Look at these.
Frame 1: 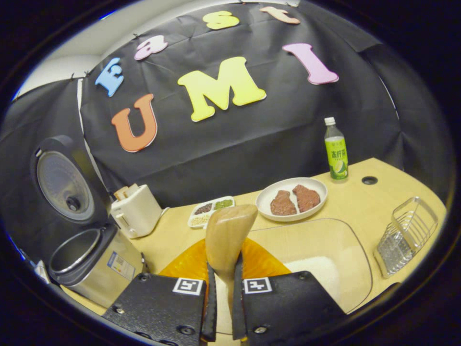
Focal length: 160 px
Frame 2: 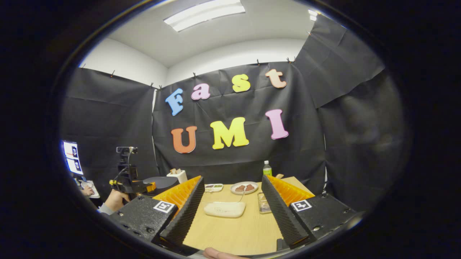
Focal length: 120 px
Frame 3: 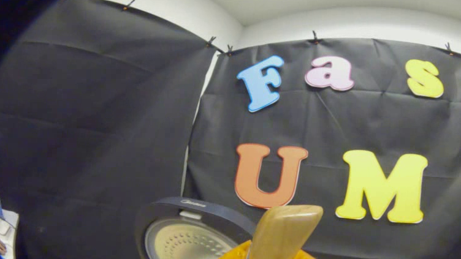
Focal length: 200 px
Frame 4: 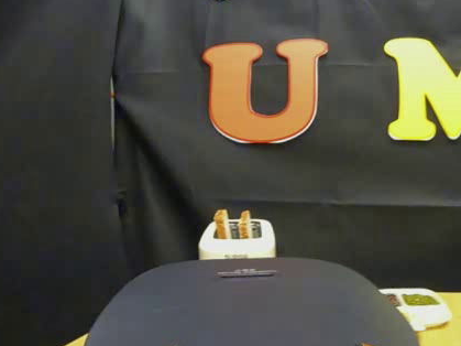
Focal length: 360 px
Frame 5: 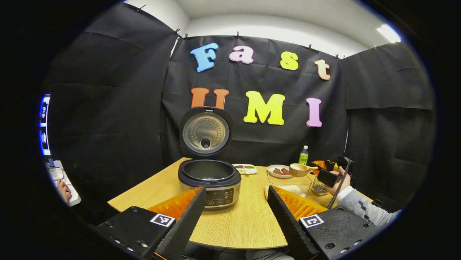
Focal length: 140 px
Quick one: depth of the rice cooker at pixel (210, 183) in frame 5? about 383 millimeters
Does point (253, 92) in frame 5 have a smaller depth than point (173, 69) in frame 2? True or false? true
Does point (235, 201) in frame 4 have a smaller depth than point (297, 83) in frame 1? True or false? false
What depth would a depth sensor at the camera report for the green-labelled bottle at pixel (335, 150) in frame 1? about 382 millimeters
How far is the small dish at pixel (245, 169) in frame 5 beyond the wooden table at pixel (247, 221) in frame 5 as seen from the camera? about 480 millimeters
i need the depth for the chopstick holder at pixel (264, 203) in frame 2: about 406 millimeters
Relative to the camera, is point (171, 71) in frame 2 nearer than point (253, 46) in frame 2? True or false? false
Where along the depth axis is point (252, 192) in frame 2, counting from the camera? about 665 millimeters
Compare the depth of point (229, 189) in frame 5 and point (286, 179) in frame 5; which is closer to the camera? point (229, 189) in frame 5
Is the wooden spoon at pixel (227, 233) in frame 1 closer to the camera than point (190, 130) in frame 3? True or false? true
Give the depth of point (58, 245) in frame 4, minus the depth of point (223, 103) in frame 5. -228 millimeters
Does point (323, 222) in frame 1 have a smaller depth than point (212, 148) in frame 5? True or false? true
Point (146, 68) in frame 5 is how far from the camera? about 792 millimeters
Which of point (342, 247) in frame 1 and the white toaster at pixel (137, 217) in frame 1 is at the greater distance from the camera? the white toaster at pixel (137, 217) in frame 1
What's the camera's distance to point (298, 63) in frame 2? about 971 millimeters
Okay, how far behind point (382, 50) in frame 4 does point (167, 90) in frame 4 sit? about 186 millimeters
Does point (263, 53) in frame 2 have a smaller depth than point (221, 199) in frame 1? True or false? false
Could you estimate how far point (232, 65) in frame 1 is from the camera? about 553 millimeters
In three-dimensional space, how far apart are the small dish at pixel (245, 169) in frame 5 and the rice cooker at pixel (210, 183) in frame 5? about 471 millimeters
